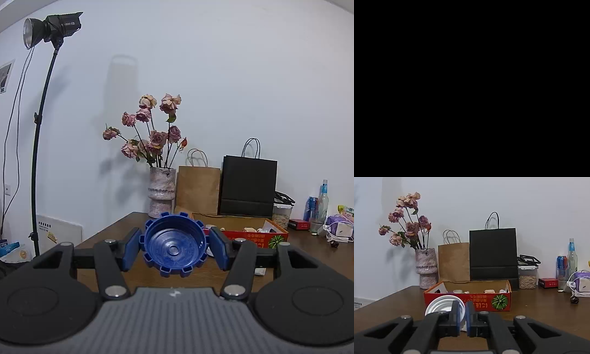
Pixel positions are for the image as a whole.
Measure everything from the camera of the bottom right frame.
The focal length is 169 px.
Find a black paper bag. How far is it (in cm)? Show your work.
Location: (492, 254)
Opposite edges: (469, 252), (516, 251)
Span in the image = sqrt((516 - 469)**2 + (252 - 251)**2) = 47 px
Actual span ~ 25.2 cm
Distance = focal length * actual span / span in the image = 169 * 25.2 / 47 = 90.6 cm
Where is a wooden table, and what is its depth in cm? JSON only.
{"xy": [552, 319], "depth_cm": 46.7}
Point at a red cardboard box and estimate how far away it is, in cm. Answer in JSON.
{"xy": [484, 301], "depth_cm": 59.0}
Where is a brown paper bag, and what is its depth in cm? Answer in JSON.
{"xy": [454, 261], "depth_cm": 98.4}
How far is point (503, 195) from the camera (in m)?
0.93
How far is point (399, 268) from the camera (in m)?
1.17
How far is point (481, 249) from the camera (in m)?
0.89
